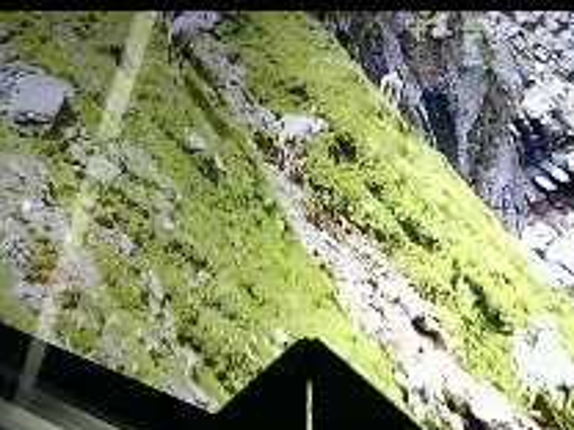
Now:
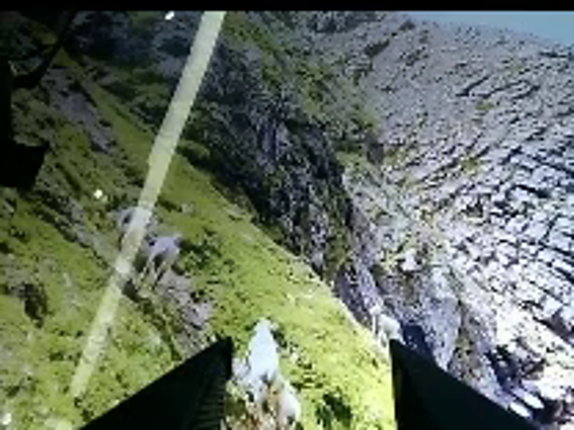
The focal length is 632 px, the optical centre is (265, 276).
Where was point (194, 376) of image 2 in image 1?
on the gripper
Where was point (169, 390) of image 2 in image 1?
on the gripper
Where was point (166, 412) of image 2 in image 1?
on the gripper
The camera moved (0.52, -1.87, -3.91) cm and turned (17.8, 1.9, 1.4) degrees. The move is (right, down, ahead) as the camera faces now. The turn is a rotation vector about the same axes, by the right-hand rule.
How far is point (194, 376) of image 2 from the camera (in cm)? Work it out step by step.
Match in image 1: it moves with the camera, so can't triangulate
Depth by eye ≈ 14.5 cm
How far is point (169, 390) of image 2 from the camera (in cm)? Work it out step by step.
Match in image 1: it moves with the camera, so can't triangulate
Depth by eye ≈ 13.6 cm
